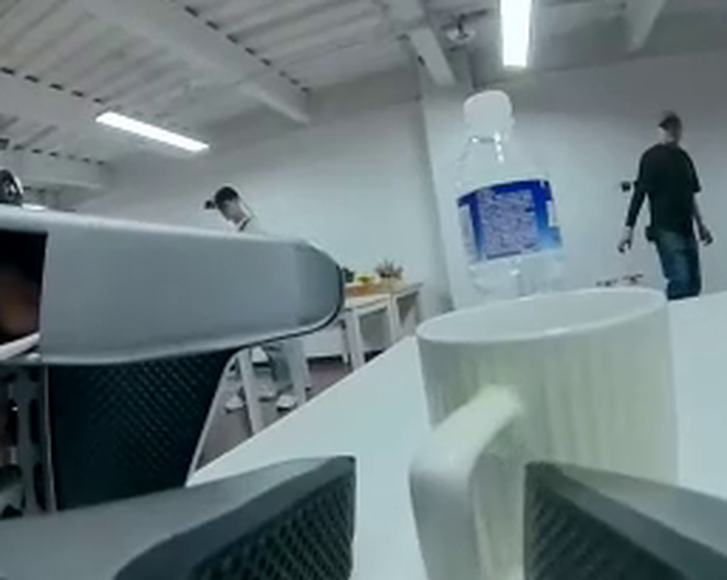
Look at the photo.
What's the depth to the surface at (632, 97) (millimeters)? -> 3128 mm
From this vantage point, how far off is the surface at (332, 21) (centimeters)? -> 300.3 cm
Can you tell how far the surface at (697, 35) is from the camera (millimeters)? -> 2781 mm
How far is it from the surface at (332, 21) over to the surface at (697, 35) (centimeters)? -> 337.3 cm
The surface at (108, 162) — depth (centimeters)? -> 523.1 cm
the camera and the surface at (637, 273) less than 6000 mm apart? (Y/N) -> Y
